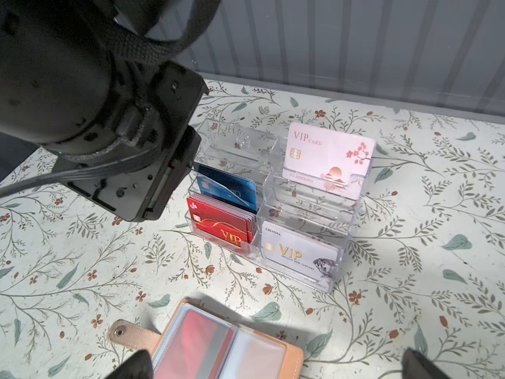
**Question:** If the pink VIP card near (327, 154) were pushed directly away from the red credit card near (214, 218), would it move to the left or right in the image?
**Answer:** right

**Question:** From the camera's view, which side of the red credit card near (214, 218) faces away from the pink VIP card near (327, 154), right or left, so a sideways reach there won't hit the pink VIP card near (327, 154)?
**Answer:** left

